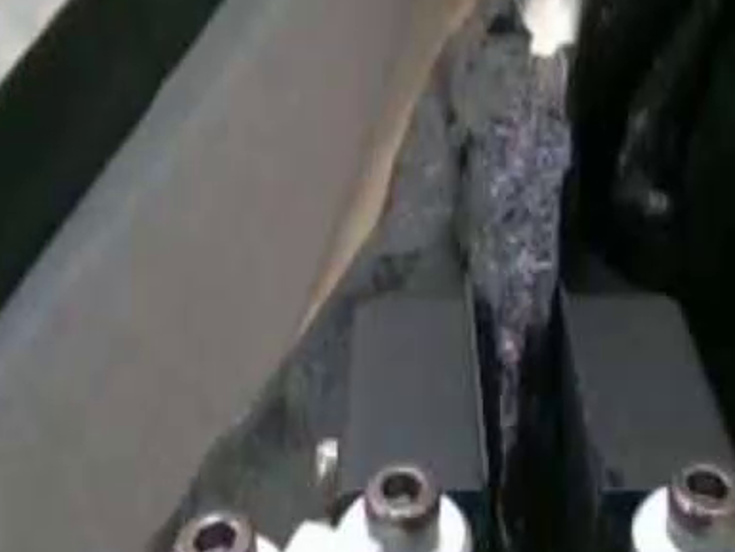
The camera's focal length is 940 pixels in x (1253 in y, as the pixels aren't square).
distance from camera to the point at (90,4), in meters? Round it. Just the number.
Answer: 0.56
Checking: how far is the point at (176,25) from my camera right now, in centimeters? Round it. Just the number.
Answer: 65
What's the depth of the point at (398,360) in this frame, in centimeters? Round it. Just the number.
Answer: 11
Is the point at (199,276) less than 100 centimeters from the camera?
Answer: Yes
